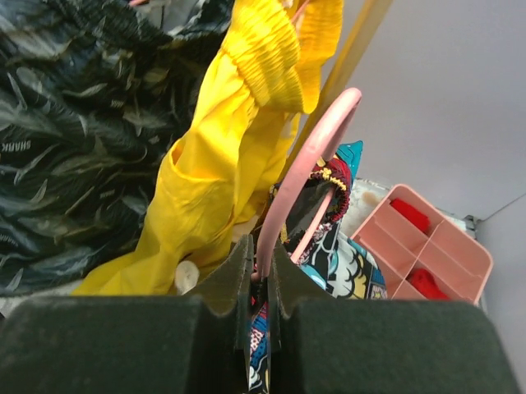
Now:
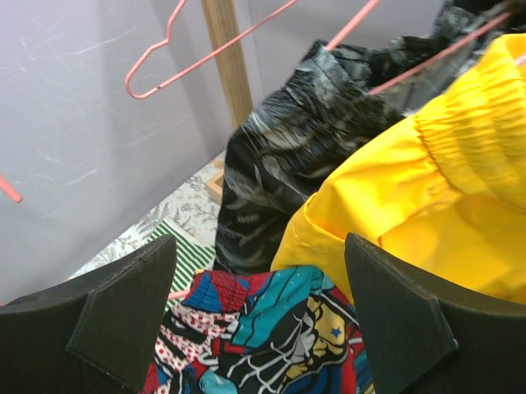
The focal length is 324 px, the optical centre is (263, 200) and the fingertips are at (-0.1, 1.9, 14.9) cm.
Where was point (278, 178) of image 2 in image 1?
[43, 95]
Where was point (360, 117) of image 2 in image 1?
[114, 24]
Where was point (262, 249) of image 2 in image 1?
[46, 184]
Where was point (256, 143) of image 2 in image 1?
[2, 48]
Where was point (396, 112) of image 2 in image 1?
[150, 23]
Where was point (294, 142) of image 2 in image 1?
[50, 50]
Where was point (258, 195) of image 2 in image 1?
[22, 116]
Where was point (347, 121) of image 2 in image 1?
[103, 28]
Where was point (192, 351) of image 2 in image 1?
out of view
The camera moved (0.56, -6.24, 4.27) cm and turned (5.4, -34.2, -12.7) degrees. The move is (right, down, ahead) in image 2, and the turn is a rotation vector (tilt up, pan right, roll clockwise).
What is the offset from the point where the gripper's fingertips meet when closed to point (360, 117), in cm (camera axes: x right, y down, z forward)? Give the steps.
Same point in image 1: (114, 24)
Lens distortion: small
Without the rotation = (114, 24) rotated by (-5.4, 34.2, 12.7) degrees = (353, 65)
Shift in y = 65 - 117 = -52 px
Pixels from centre = 65 - 200 = -135 px
Depth = (focal length * move down - pixels from centre * move ahead) / shift = (324 * (-6.24) - (-135) * 4.27) / (-52) = (-2021.76 - (-576.45)) / (-52) = -1445.31 / (-52) = 27.8 cm
Right of the camera = (x - centre x) * depth / focal length = (360 - 263) * 27.8 / 324 = 8.3 cm
Down from the camera = (y - centre y) * depth / focal length = (117 - 200) * 27.8 / 324 = -7.1 cm
Offset = (right, down, depth) - fingertips = (8.3, -7.1, 27.8) - (-0.1, 1.9, 14.9) = (8.4, -9.0, 12.9) cm
Between the fingers? no
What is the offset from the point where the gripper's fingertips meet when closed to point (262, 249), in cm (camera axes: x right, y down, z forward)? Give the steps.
Same point in image 1: (46, 184)
Lens distortion: small
Without the rotation = (46, 184) rotated by (-5.4, 34.2, 12.7) degrees = (268, 196)
Shift in y = 196 - 249 = -53 px
Pixels from centre = 196 - 200 = -4 px
Depth = (focal length * move down - pixels from centre * move ahead) / shift = (324 * (-6.24) - (-4) * 4.27) / (-53) = (-2021.76 - (-17.08)) / (-53) = -2004.68 / (-53) = 37.8 cm
Right of the camera = (x - centre x) * depth / focal length = (262 - 263) * 37.8 / 324 = -0.1 cm
Down from the camera = (y - centre y) * depth / focal length = (249 - 200) * 37.8 / 324 = 5.7 cm
Offset = (right, down, depth) - fingertips = (-0.1, 5.7, 37.8) - (-0.1, 1.9, 14.9) = (0.0, 3.8, 22.9) cm
Between the fingers? no
